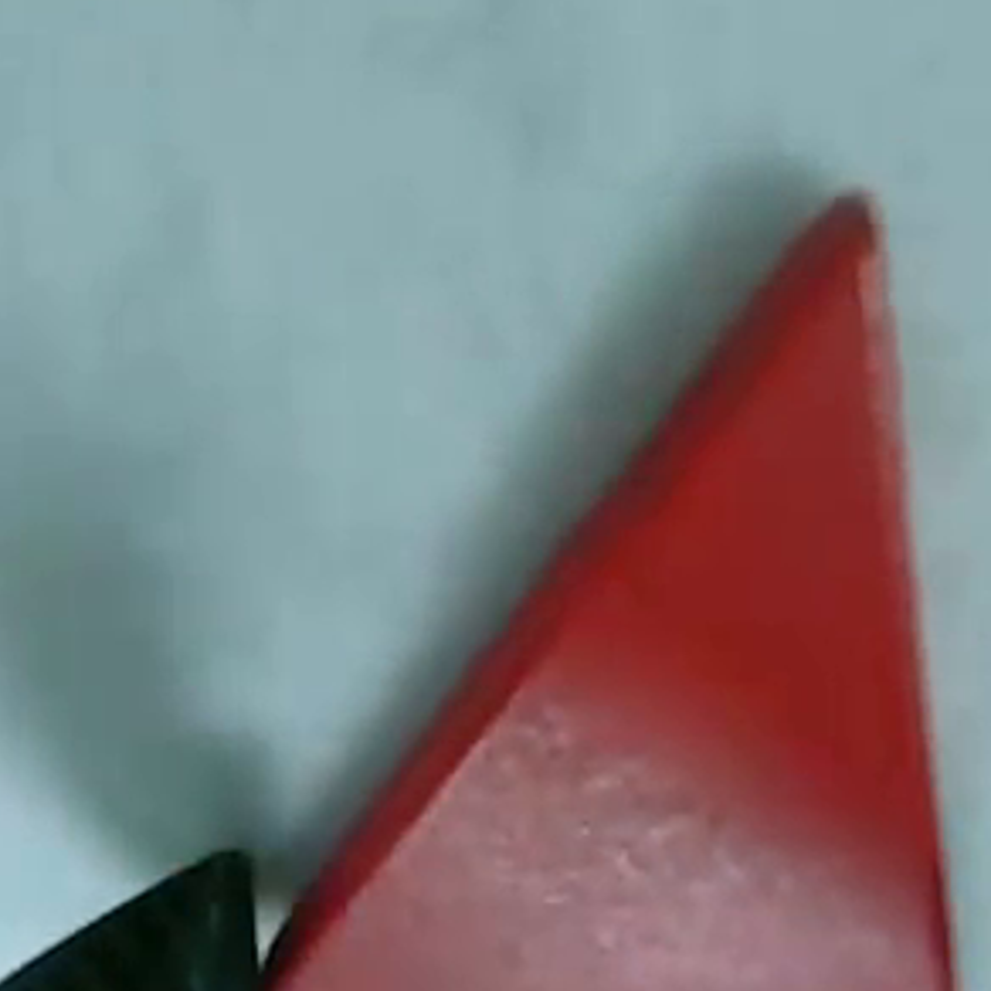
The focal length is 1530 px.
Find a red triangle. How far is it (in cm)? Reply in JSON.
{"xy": [626, 924], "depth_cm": 10.8}
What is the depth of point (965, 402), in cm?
9.0
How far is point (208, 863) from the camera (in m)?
0.114
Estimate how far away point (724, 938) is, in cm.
10.7
